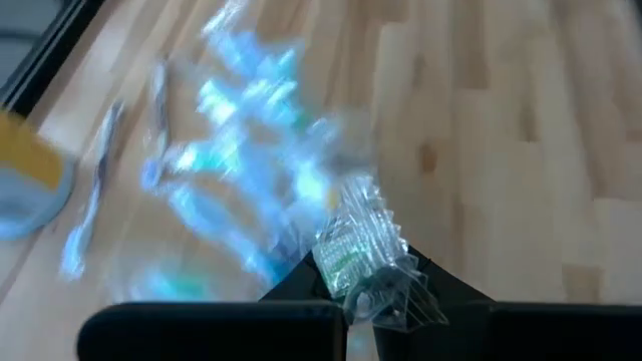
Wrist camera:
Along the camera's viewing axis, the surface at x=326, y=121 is 371mm out.
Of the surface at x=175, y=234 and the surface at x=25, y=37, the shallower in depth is the surface at x=175, y=234.
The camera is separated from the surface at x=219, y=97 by 394mm.
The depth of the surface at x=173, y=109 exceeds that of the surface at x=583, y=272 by 106mm.
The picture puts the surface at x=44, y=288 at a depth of 303mm.
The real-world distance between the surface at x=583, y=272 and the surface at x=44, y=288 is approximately 496mm.
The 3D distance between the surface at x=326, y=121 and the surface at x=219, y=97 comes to 137mm.
